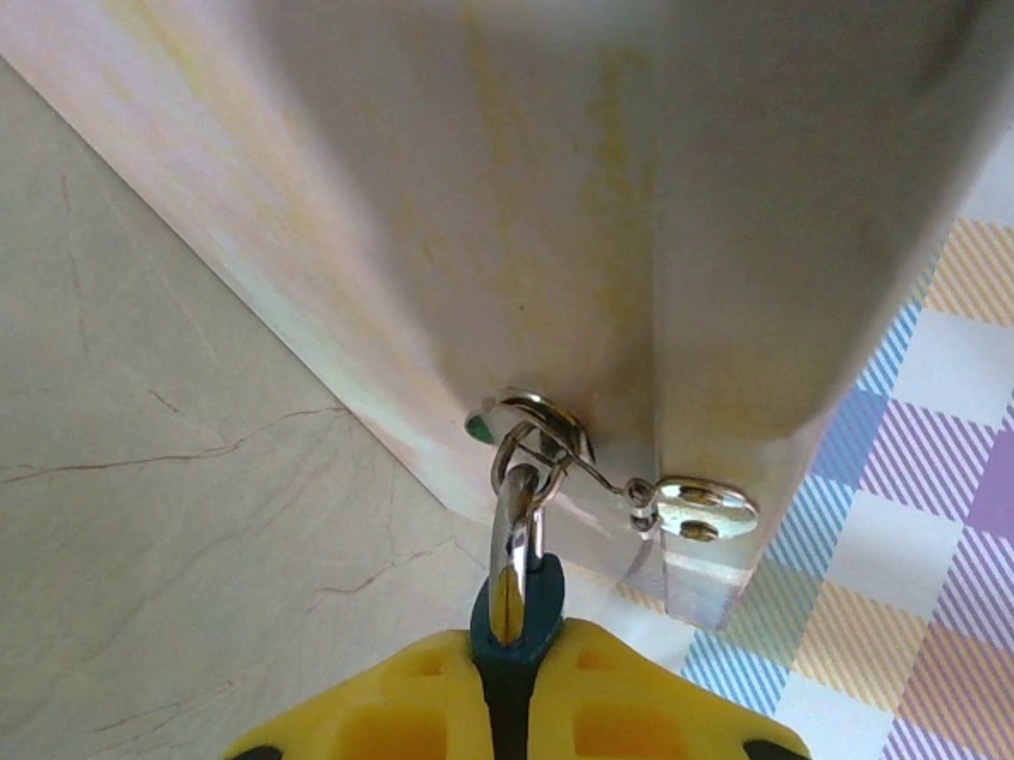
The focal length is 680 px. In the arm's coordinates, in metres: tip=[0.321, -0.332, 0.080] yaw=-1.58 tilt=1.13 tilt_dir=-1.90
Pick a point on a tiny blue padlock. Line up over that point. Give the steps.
Tiny blue padlock: at (515, 623)
Where the gripper would land: (188, 519)
Gap right in the picture ≈ 0.000 m
Gap up in the picture ≈ 0.014 m (measured parallel to the ground, though from here the point appears below the landing spot)
Picture right, in the arm's axes = (cos(yaw), sin(yaw)) = (cos(-1.58), sin(-1.58)) = (-0.009, -1.000)
Picture up, in the arm's axes = (-sin(yaw), cos(yaw)) = (1.000, -0.009)
Move = gap right × picture right + gap up × picture up = 0.000 × (-0.009, -1.000) + 0.014 × (1.000, -0.009) = (0.014, 0.000) m
Goal = tip + move = (0.321, -0.332) + (0.014, 0.000) = (0.335, -0.332) m
Distance to move = √(0.014² + 0.000²) = 0.014 m
Lined up before moving (within 0.02 m)? 0.014 < 0.02, so yes
